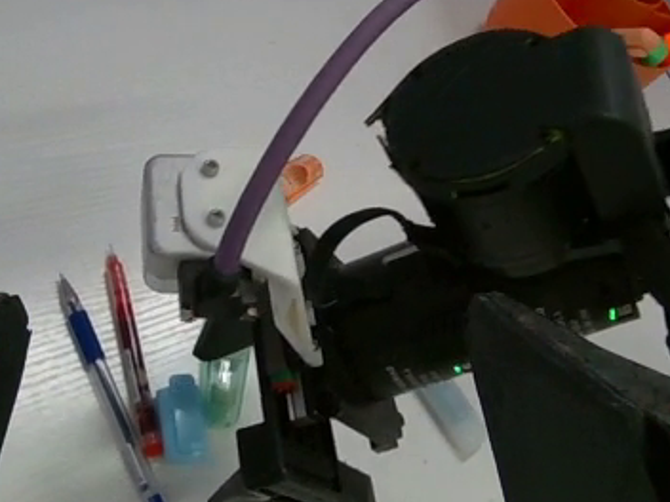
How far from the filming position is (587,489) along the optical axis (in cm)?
10.3

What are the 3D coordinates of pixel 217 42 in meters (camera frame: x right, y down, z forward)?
(-0.086, -0.153, 0.536)

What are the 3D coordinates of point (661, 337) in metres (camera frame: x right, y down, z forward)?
(0.254, 0.067, 0.605)

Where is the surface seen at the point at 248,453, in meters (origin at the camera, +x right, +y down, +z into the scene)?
(-0.029, 0.068, 0.249)

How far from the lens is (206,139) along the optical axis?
0.491m

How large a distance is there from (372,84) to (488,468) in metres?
0.298

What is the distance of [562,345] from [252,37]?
1.588 ft

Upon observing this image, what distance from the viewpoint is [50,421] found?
1.203 ft

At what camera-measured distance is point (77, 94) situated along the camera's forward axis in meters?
0.461

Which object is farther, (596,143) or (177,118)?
(177,118)

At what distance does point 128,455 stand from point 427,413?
19.0 cm

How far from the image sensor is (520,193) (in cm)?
21.3

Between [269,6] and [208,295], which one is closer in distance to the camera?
[208,295]

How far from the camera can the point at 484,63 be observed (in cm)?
22.1

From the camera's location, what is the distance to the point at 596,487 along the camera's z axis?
10.0 cm

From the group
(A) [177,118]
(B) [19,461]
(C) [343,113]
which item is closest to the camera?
(B) [19,461]

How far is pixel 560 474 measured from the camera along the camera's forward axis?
4.37 inches

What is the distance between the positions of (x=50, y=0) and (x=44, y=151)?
123mm

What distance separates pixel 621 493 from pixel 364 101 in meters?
0.504

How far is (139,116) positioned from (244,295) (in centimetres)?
28.0

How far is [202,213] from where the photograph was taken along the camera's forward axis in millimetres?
222

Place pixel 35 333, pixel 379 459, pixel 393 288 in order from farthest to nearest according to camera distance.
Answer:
pixel 379 459 > pixel 35 333 > pixel 393 288

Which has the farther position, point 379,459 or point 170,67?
point 170,67
